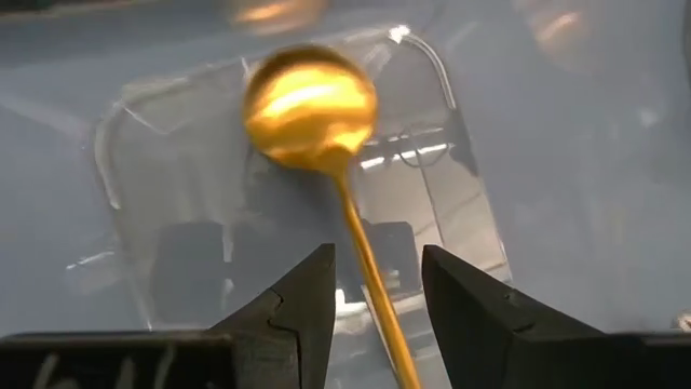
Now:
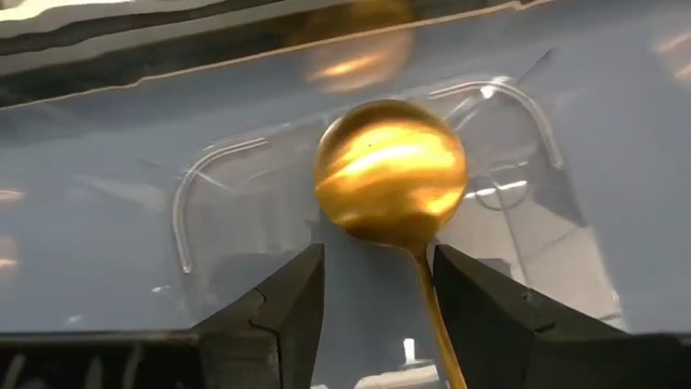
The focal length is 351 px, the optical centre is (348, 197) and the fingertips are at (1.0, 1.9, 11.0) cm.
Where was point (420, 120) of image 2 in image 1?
[337, 63]
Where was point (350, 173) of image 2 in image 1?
[276, 110]
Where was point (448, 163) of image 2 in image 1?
[361, 103]
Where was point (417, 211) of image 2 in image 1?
[335, 144]
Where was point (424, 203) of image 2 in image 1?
[341, 138]
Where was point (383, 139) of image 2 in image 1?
[305, 80]
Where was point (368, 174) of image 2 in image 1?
[293, 111]
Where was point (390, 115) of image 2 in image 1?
[310, 57]
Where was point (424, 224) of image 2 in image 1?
[343, 152]
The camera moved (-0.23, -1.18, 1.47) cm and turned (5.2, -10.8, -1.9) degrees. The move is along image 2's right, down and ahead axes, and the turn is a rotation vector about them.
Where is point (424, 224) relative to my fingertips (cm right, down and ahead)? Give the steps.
Same point in image 1: (343, 152)
Lens distortion: small
Without the rotation = (343, 152) rotated by (-5.2, 10.8, 1.9) degrees = (411, 185)
Shift in y = 185 − 224 = -39 px
Pixels from centre = 185 − 197 = -12 px
Depth = (focal length × move down − pixels from centre × move ahead) ÷ shift = (351 × (-1.18) − (-12) × 1.47) ÷ (-39) = (-414.18 − (-17.64)) ÷ (-39) = -396.54 ÷ (-39) = 10.2 cm
Right of the camera = (x − centre x) × depth ÷ focal length = (424 − 348) × 10.2 ÷ 351 = 2.2 cm
Down from the camera = (y − centre y) × depth ÷ focal length = (224 − 197) × 10.2 ÷ 351 = 0.8 cm
Offset = (right, down, depth) − fingertips = (2.2, 0.8, 10.2) − (1.0, 1.9, 11.0) = (1.2, -1.1, -0.8) cm
Would the fingertips close on that exact spot? maybe
